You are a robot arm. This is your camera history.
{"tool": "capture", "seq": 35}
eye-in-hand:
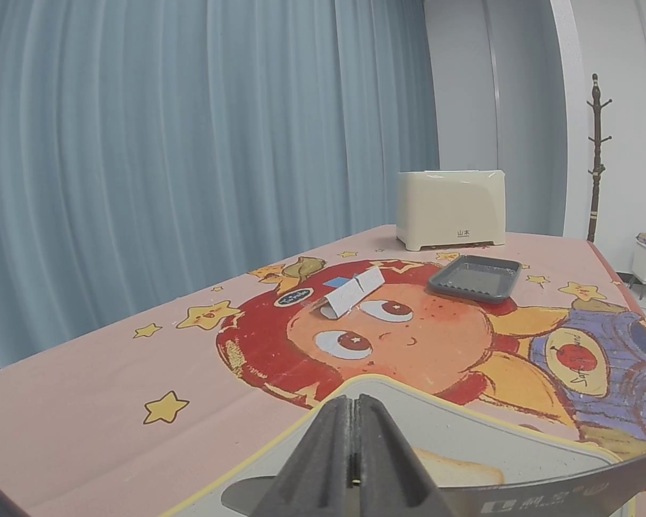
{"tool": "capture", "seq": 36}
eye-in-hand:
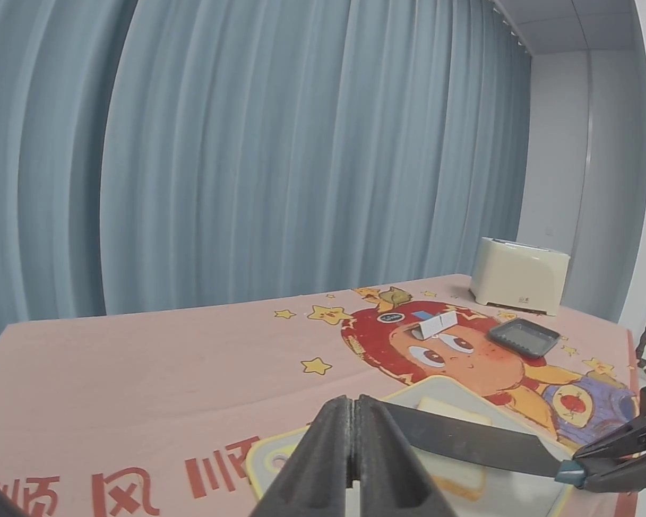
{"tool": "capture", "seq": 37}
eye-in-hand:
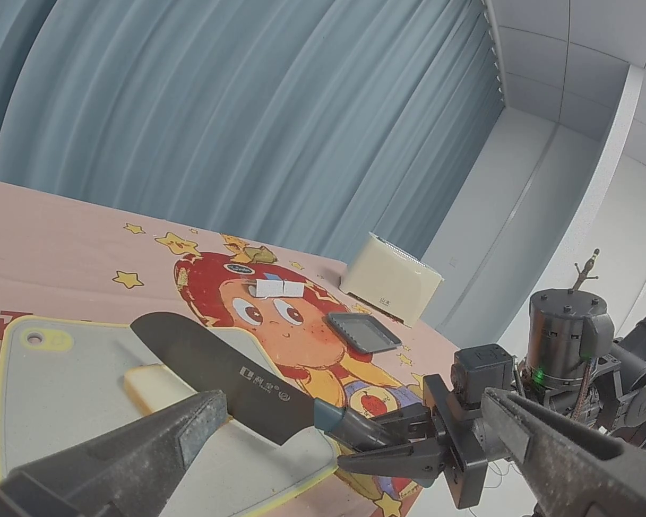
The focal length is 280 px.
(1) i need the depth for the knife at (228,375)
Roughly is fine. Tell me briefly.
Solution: Somewhere near 8 in.
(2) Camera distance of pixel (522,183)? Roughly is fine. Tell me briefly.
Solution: It's 92 in away.
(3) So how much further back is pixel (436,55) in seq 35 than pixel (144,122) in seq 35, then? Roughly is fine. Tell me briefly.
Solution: by 59 in
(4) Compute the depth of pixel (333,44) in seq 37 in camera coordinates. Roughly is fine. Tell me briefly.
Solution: It's roughly 41 in from the lens.
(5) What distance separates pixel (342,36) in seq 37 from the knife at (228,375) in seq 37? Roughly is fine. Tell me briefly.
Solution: approx 54 in
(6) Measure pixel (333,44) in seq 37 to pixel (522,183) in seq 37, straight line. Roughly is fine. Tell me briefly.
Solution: That's roughly 94 in.
